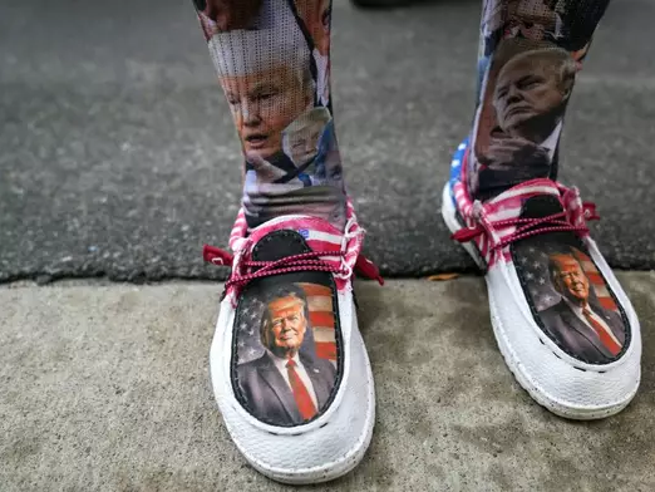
Quick sanity check: the white slip-on shoe at (294, 349) more than 100 cm out from the camera? (yes/no) no
How much distance separates the camera from the spot at pixel (107, 236)? Maybe 86.7 cm.
Compute the depth of the spot at pixel (523, 5) in camera coordinates. Looks like 71.0 cm.
Estimate how far from the lens the rope shoelace at (287, 266) is. The depth is 71.7 cm.
Say the depth of the white rubber sole at (508, 348). About 73.4 cm.
How much distance separates the camera from the spot at pixel (108, 392)? Maybe 70.8 cm.
